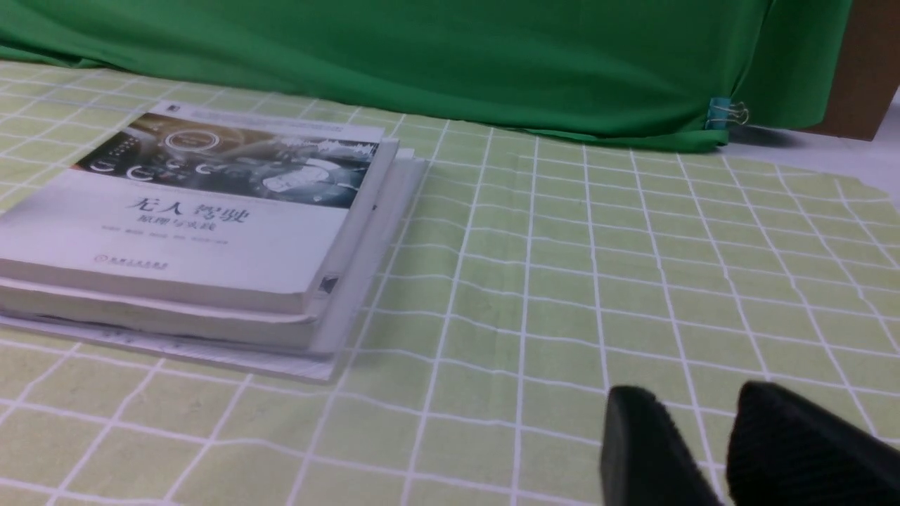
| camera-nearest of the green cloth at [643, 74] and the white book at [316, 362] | the white book |
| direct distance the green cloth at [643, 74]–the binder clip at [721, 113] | 8.5 centimeters |
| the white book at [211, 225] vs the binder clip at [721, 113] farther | the binder clip |
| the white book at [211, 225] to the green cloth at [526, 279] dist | 19.7 centimeters |
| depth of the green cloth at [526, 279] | 42.0 centimeters |
